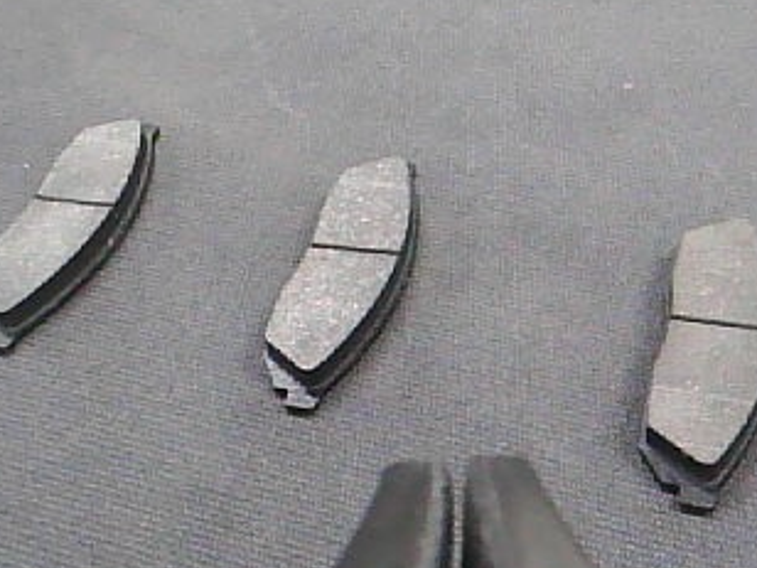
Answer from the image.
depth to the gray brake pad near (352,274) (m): 0.406
